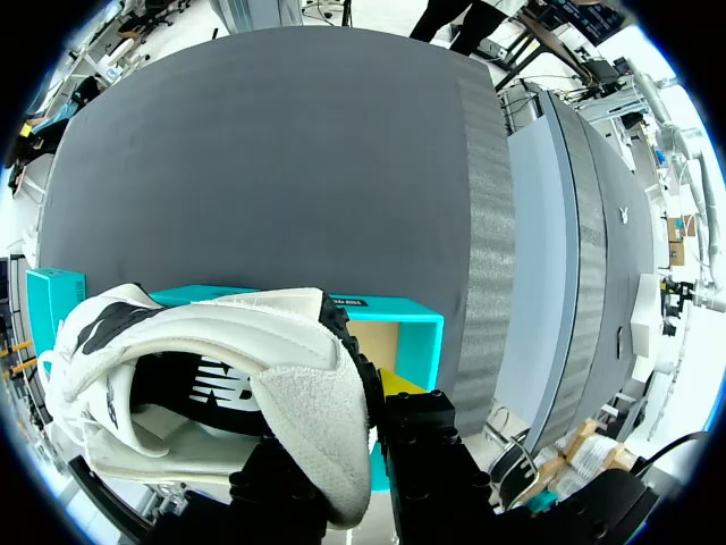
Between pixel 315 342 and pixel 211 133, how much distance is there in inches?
18.65

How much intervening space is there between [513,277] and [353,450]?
0.491 m

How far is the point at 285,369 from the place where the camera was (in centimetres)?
6.6

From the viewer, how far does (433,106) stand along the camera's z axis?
386 millimetres

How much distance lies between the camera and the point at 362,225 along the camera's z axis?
37.8 cm

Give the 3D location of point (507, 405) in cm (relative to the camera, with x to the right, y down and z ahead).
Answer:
(56.1, 48.9, 69.8)

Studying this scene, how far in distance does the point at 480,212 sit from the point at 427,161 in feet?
0.460

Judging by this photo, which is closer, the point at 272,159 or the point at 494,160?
the point at 272,159

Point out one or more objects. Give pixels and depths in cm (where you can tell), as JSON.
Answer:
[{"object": "padded heel collar", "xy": [311, 414], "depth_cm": 6.2}, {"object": "box", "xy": [386, 324]}]

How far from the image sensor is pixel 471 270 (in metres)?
0.410

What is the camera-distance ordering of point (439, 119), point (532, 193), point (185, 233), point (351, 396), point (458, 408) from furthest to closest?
point (532, 193) → point (458, 408) → point (439, 119) → point (185, 233) → point (351, 396)

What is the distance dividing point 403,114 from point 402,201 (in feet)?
0.613

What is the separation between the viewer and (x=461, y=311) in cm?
41.0

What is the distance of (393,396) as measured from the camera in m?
0.089

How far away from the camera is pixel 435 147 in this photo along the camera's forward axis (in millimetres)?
389

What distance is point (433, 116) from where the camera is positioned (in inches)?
15.21

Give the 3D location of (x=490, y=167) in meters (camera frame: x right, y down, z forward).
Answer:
(0.270, -0.231, 0.409)

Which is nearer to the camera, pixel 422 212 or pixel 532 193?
pixel 422 212
